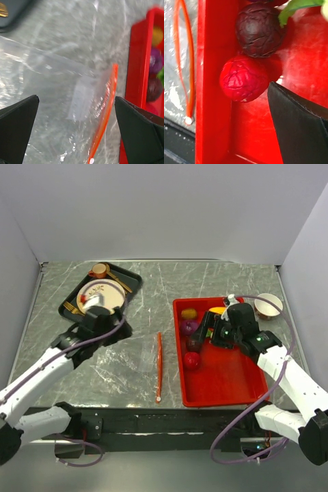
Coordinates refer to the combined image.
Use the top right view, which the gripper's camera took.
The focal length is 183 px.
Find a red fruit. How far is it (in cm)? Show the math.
Location: (244, 79)
Endpoints: (221, 89), (265, 67)
Size in pixels = sqrt((265 - 221)^2 + (89 - 67)^2) = 49 px
Real size: about 6.6 cm
Depth = focal length * real size / size in pixels = 183 * 6.6 / 49 = 24.6 cm
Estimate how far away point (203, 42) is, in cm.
23.8
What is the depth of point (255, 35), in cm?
21.2
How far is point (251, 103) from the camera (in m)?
0.297
